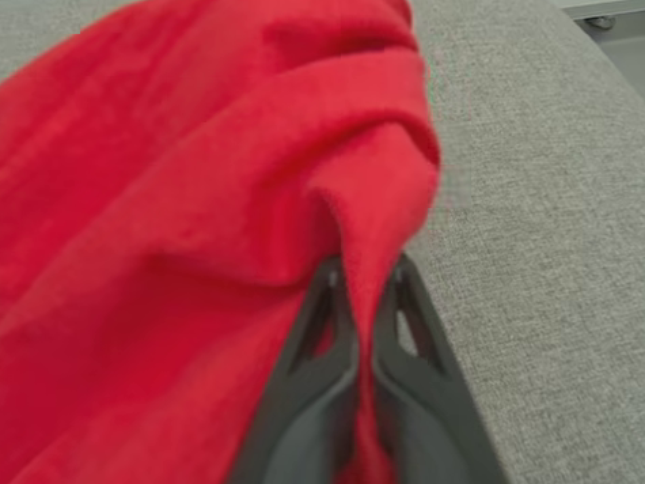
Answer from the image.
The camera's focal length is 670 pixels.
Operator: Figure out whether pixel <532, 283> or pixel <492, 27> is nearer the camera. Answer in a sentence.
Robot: When pixel <492, 27> and pixel <532, 283> are compared by distance to the camera, the closer is pixel <532, 283>.
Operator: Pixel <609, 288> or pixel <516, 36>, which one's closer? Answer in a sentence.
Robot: Between pixel <516, 36> and pixel <609, 288>, the one closer to the camera is pixel <609, 288>.
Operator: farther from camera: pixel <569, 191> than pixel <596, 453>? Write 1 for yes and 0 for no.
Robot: 1
